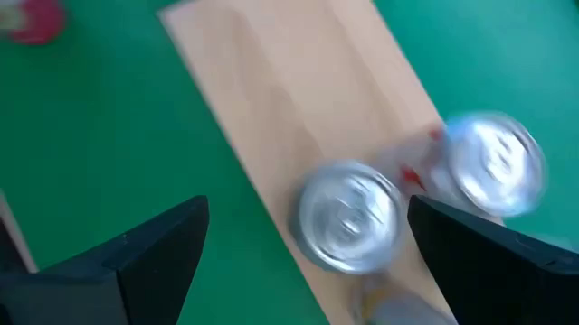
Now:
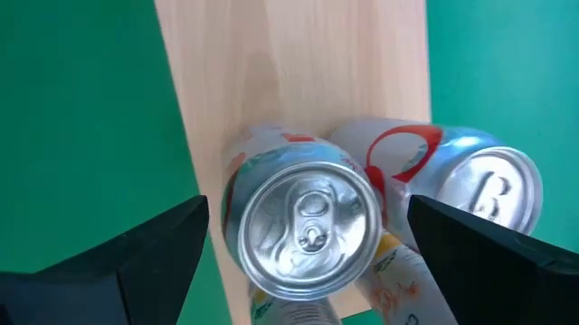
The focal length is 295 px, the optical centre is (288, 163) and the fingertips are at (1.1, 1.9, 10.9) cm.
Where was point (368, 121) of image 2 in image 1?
[393, 140]
